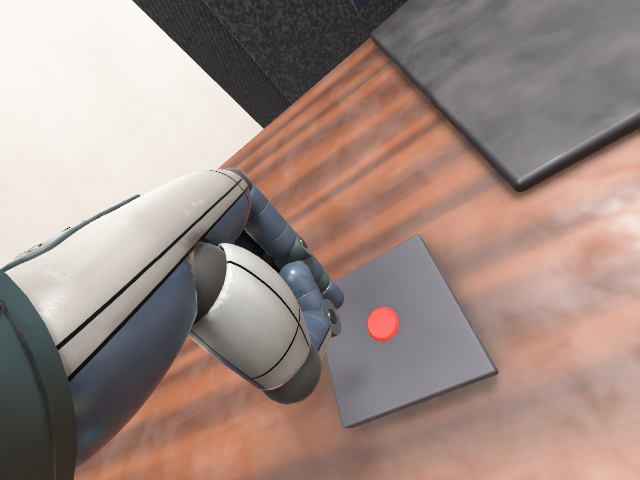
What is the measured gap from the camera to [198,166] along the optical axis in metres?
1.55

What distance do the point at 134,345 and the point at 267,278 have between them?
0.04 metres

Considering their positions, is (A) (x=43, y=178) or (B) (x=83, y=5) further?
(A) (x=43, y=178)

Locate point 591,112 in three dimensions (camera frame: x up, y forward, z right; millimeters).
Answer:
(89, 214, 189)

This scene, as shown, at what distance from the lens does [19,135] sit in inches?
49.91

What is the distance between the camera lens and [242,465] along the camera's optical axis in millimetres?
269

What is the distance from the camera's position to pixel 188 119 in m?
1.37

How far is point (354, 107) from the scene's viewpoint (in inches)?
15.88

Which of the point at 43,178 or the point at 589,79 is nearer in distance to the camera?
the point at 589,79

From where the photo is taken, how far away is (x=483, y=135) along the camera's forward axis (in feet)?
0.84

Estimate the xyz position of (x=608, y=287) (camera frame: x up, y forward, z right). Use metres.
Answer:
(-0.028, 0.180, 0.169)

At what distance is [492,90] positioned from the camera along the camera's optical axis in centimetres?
27.0

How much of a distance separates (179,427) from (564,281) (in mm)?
382

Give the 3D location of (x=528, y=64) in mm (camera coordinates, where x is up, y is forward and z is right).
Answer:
(149, 260, 177)

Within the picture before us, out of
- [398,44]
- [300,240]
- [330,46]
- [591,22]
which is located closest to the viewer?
[300,240]

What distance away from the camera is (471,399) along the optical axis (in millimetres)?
195

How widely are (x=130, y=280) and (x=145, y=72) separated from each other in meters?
1.46

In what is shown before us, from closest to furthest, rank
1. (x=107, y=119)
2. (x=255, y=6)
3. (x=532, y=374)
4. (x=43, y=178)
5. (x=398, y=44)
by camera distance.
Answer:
(x=532, y=374)
(x=398, y=44)
(x=255, y=6)
(x=107, y=119)
(x=43, y=178)

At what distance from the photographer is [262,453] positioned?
0.863ft

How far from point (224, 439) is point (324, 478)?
4.60 inches

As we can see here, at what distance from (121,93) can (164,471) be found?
4.555 feet

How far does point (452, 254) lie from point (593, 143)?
0.12m
